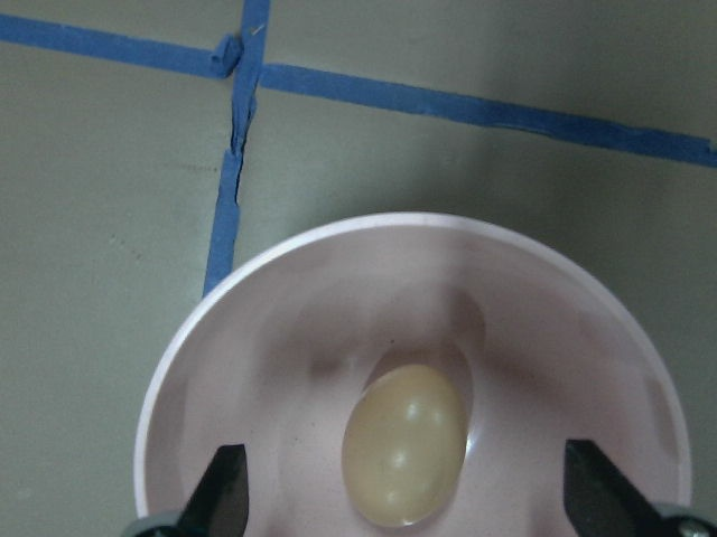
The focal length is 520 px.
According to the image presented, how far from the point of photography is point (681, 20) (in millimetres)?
188

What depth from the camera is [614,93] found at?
19.2 centimetres

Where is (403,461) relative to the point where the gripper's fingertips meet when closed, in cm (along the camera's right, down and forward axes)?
(0.2, 0.6, 1.1)

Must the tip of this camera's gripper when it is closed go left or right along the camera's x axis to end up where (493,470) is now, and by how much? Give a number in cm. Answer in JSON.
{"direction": "right", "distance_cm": 3.8}

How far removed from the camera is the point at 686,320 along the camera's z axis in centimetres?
20.2

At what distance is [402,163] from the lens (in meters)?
0.199

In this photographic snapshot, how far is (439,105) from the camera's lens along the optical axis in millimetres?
195

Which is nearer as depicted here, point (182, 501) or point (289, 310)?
point (182, 501)

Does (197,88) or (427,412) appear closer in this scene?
(427,412)

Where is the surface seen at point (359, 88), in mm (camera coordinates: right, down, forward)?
(-1, -68, 196)

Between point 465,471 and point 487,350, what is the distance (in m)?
0.050

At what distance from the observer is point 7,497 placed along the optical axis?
222 mm

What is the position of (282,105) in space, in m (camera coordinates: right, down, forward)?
(-0.030, -0.063, 0.198)

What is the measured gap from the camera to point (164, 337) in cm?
21.1

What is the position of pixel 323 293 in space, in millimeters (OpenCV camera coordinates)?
(-13, 8, 183)

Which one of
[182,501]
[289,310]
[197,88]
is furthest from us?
[197,88]

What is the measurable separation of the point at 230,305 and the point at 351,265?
0.043m

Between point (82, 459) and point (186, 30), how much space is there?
17.9 cm

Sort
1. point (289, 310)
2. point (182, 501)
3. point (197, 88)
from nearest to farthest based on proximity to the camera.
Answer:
point (182, 501) < point (289, 310) < point (197, 88)

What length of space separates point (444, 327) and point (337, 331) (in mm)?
40

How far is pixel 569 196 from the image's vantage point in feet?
0.649

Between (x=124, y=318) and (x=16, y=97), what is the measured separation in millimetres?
95

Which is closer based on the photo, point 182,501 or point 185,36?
point 182,501

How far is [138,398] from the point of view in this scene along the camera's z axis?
0.214 m

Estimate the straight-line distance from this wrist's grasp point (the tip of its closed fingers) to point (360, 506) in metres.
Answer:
0.033

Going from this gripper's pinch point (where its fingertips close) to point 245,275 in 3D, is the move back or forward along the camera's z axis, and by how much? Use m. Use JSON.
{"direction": "back", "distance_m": 0.027}

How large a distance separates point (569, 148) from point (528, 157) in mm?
16
